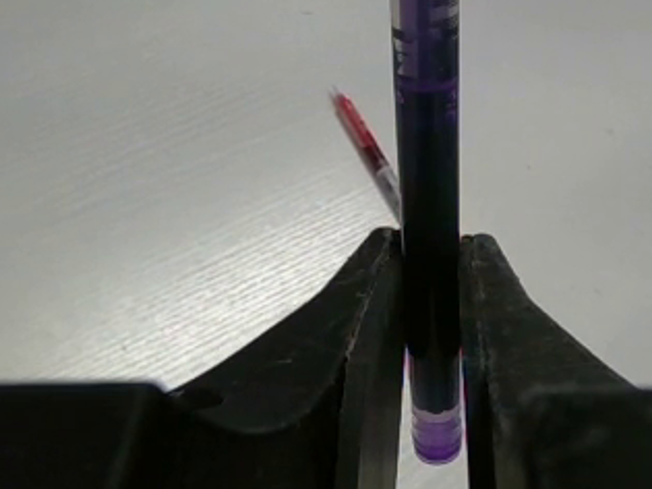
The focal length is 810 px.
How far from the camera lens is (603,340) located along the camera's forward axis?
47.9 cm

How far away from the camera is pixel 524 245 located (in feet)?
1.626

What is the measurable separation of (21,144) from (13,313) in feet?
0.308

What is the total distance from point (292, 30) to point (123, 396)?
50.9cm

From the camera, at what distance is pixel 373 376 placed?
9.7cm

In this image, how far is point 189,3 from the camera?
1.696 feet

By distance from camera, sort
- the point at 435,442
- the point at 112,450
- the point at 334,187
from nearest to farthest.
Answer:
the point at 112,450 → the point at 435,442 → the point at 334,187

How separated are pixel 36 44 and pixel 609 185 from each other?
1.204 ft

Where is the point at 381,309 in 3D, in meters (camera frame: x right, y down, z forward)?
(0.008, 0.008, 0.108)

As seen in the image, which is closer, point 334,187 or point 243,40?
point 334,187

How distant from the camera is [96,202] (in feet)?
1.464

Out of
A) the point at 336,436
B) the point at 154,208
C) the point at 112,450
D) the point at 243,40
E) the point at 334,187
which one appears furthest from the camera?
the point at 243,40

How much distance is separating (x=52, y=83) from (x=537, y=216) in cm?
29.5

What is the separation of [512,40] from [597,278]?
0.190 m

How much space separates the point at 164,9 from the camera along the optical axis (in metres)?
0.511

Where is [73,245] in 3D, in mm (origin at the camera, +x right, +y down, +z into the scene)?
(-124, -1, 433)

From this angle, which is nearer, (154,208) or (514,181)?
(154,208)

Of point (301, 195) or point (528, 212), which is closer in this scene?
point (301, 195)

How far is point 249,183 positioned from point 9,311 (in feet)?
0.444

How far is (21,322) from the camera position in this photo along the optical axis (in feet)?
1.349

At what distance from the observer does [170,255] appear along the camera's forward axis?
44.1 cm

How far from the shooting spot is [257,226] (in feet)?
1.507

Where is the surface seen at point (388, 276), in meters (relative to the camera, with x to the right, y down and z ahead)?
(0.009, 0.005, 0.120)
